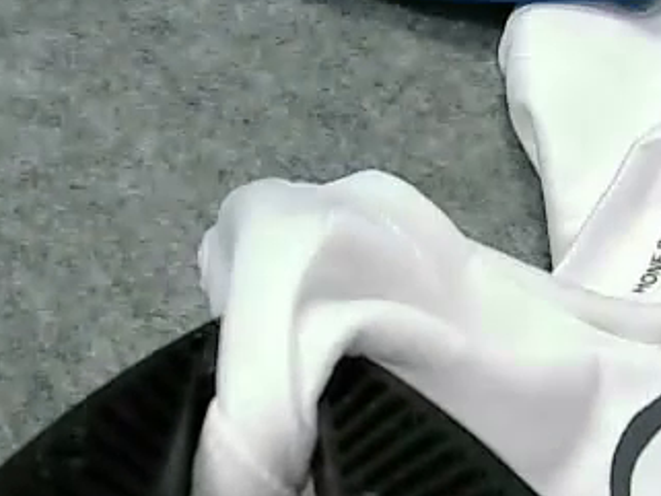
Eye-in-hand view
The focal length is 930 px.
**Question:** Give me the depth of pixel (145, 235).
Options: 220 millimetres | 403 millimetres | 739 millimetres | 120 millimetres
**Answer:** 220 millimetres

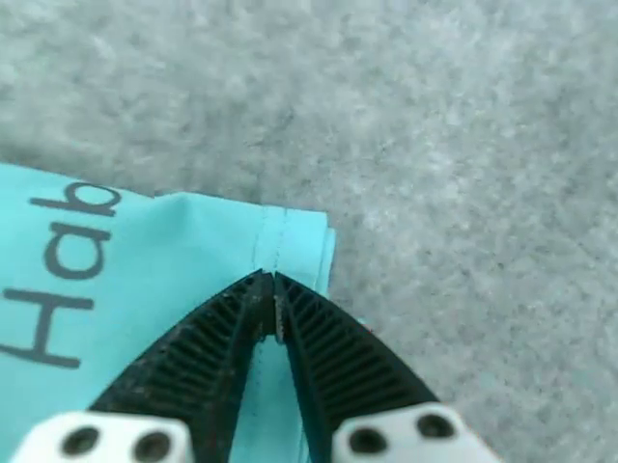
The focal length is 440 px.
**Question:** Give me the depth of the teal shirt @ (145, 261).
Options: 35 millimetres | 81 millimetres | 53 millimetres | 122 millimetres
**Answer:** 122 millimetres

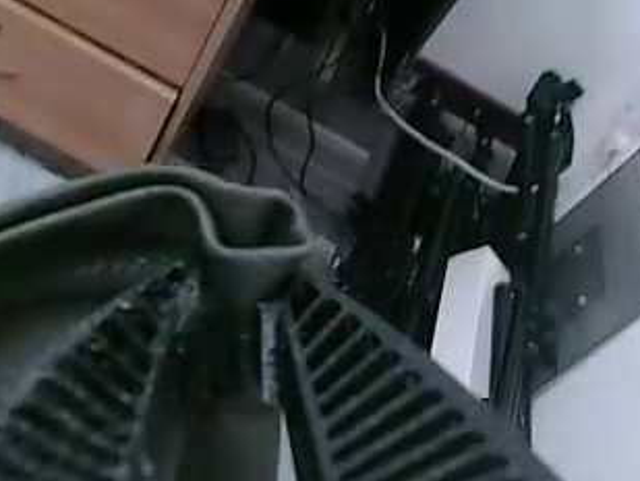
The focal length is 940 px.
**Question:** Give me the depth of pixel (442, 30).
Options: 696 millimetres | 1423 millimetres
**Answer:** 1423 millimetres

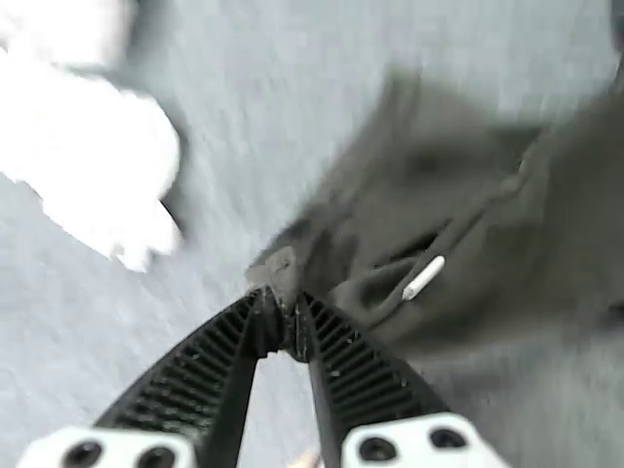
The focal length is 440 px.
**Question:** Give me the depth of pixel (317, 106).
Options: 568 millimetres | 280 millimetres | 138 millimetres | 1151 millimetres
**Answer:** 280 millimetres

